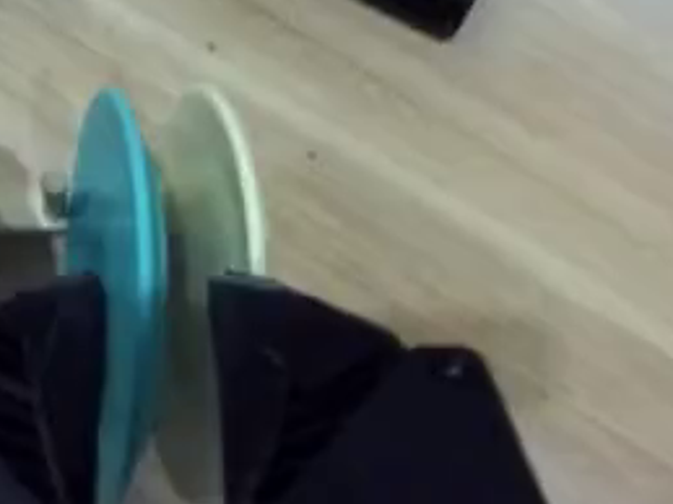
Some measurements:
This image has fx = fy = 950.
[request] How far into the scene is the spot at pixel (331, 48), counting from the camera?
[reply] 356 millimeters
[request] Depth to the spot at pixel (126, 66), please.
[reply] 334 millimeters
[request] Please estimate how far the spot at pixel (474, 94) lies from the cream plate near (219, 219).
[reply] 166 millimeters
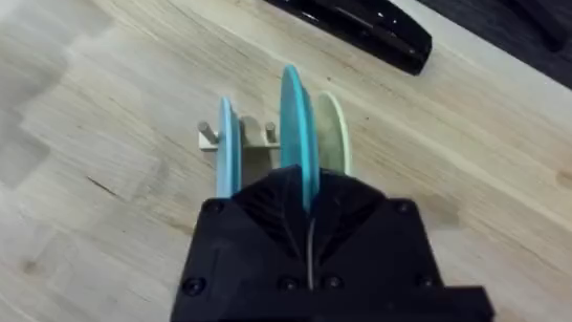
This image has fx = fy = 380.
[request] How far into the scene is the spot at pixel (107, 241), counting from the camera?
[reply] 341 millimeters
[request] Depth to the spot at pixel (403, 88), please.
[reply] 372 millimeters
[request] Please estimate how far the spot at pixel (459, 146) lies from the spot at pixel (263, 87).
[reply] 199 millimeters
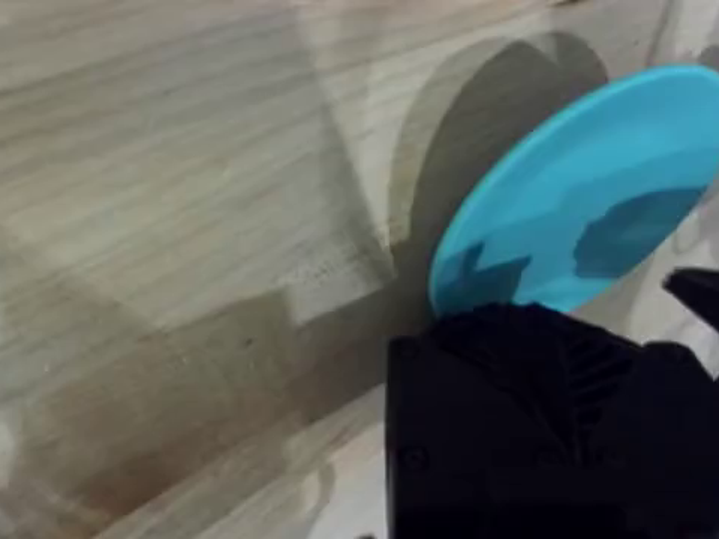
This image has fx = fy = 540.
[request] How far into the scene is the plate near (587, 195), counting from the camera?
[reply] 188 millimeters
[request] Depth to the spot at pixel (114, 86), please.
[reply] 105 millimeters
[request] Please estimate how far the spot at pixel (364, 205) lies from the plate near (587, 195).
[reply] 85 millimeters
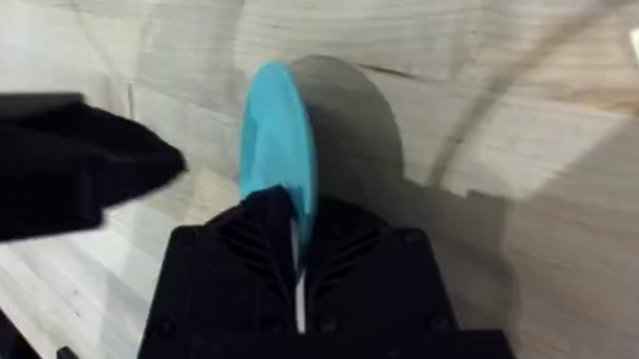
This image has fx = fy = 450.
[request] How far into the scene is the spot at pixel (10, 207), counting from the camera?
[reply] 177 millimeters
[request] Depth to the spot at pixel (122, 85), please.
[reply] 340 millimeters
[request] Please estimate how far the spot at pixel (10, 207) lies from the spot at pixel (345, 95).
[reply] 155 millimeters
